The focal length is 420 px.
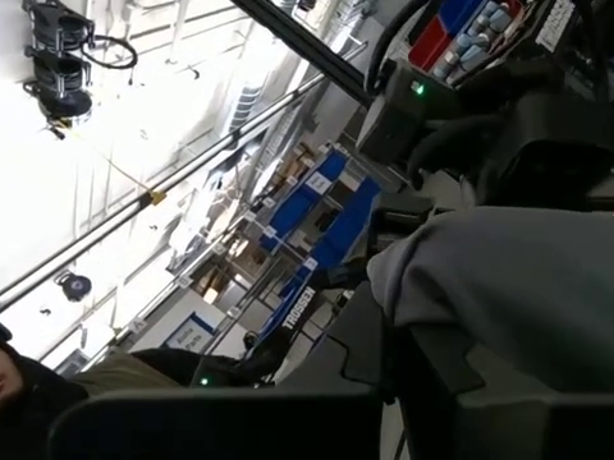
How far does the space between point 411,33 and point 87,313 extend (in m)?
4.36

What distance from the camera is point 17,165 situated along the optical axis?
2988mm

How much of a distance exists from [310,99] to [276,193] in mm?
1687

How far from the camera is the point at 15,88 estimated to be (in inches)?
103.87

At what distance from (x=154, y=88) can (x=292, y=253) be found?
1887 mm

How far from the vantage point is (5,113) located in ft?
8.81

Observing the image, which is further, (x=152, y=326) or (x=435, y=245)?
(x=152, y=326)

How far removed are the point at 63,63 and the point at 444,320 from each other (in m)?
3.01

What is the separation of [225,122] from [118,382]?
13.316ft

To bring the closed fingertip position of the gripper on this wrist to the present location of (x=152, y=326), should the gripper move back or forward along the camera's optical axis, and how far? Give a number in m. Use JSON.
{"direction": "forward", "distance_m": 3.005}

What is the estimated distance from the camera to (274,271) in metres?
4.00

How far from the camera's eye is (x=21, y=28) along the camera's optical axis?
244.5cm

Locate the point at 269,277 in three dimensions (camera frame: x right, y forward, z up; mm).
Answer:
(-346, 3974, -454)

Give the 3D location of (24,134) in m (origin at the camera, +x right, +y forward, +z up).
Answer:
(-1.836, 2.889, 0.625)

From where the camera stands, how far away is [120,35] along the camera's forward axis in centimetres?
308.0

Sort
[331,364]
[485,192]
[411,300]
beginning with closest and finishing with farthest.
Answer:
[331,364], [411,300], [485,192]

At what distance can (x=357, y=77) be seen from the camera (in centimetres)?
72.0

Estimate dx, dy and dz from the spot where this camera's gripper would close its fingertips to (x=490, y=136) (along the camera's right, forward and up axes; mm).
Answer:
(89, 131, 76)

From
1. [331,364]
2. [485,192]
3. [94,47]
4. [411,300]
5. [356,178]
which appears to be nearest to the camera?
[331,364]

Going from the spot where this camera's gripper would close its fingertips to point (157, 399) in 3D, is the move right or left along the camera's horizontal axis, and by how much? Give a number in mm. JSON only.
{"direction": "left", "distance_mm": 34}

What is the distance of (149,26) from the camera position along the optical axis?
325.0 centimetres

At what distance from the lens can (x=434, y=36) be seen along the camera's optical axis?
3.87 metres

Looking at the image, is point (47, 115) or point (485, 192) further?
point (47, 115)

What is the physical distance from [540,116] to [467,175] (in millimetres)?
57

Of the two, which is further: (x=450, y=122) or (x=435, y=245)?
(x=450, y=122)

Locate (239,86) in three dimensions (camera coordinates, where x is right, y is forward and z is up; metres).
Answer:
(-0.693, 4.438, 1.514)

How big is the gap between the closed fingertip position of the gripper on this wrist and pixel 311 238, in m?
4.09
